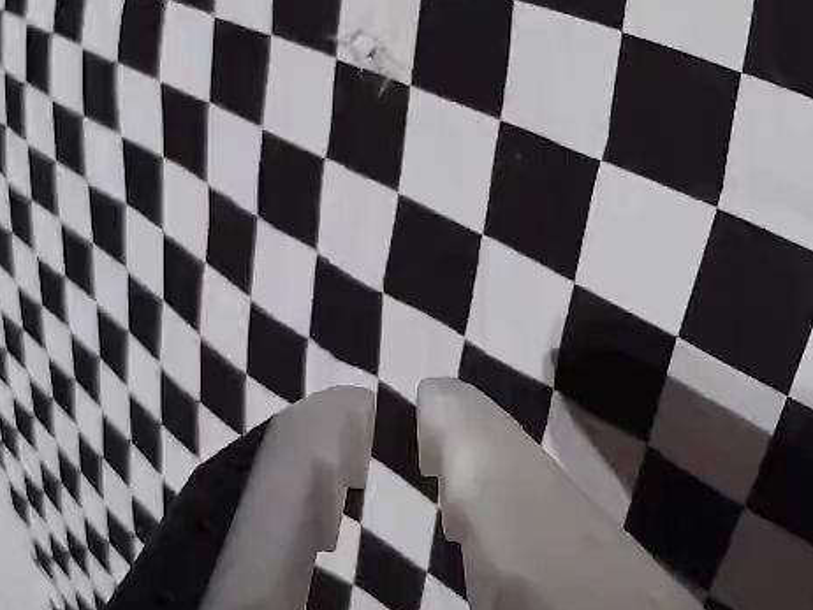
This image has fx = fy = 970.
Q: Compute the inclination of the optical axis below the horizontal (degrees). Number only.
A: 42
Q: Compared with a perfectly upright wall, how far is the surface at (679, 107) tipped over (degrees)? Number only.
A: 89
